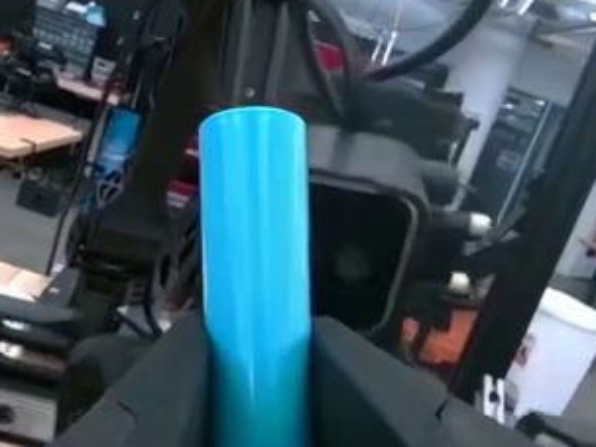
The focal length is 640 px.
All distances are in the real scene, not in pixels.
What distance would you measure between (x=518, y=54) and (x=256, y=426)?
473.5 cm

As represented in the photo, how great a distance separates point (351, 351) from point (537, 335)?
3.319 meters

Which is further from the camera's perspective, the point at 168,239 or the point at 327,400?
the point at 168,239

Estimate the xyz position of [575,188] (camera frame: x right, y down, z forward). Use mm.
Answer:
(232, -29, 582)

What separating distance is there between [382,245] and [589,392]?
4.030 metres

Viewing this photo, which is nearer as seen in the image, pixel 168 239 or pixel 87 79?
pixel 168 239

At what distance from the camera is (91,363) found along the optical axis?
137 millimetres

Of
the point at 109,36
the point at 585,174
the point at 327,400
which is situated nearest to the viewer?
the point at 327,400

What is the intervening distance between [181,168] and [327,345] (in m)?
0.432

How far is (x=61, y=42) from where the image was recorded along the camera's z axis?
390.9 cm

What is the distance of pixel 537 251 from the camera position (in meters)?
0.592

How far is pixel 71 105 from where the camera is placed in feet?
11.230

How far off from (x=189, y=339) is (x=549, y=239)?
1.799ft

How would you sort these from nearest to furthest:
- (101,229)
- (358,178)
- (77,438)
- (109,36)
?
(77,438) → (358,178) → (101,229) → (109,36)

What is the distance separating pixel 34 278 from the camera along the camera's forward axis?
0.703 m

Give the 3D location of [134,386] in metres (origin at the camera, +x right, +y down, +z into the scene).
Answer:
(-0.020, 0.020, 0.076)

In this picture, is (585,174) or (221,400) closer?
(221,400)

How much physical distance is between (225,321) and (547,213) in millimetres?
540

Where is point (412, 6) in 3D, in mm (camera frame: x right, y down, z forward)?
(733, -1436, 4428)

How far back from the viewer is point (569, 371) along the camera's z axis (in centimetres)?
319.4

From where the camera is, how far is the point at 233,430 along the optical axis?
9.2 centimetres

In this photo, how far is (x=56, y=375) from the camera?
0.154 meters

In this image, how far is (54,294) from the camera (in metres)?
0.604
